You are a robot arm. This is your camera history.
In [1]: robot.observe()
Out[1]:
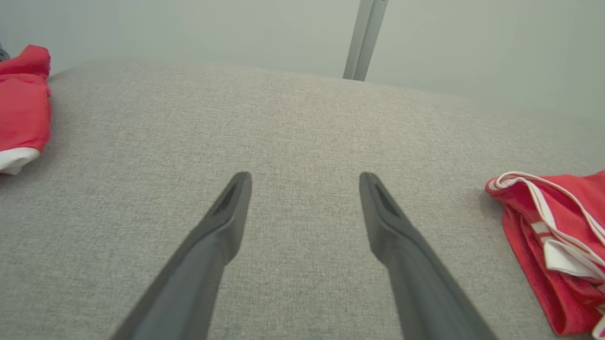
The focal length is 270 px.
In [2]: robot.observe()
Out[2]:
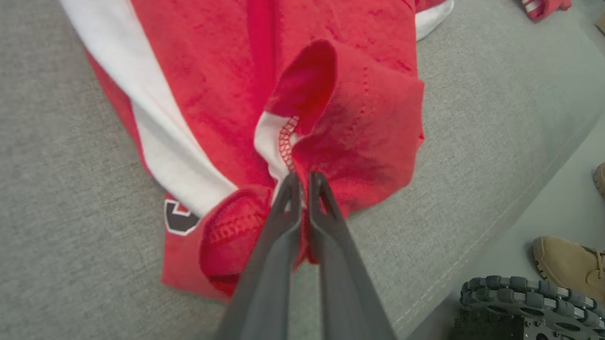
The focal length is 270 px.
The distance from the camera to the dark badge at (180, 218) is 0.100 metres.
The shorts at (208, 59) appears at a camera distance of 0.111 metres.
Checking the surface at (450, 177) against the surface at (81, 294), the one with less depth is the surface at (81, 294).
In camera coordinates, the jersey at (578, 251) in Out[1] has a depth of 0.186 metres.
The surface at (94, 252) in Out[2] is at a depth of 0.092 metres.
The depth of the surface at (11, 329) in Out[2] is 0.078 metres.
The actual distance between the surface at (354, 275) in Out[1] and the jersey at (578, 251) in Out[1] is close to 0.161 metres.
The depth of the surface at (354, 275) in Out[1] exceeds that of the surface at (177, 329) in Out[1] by 0.130 metres.
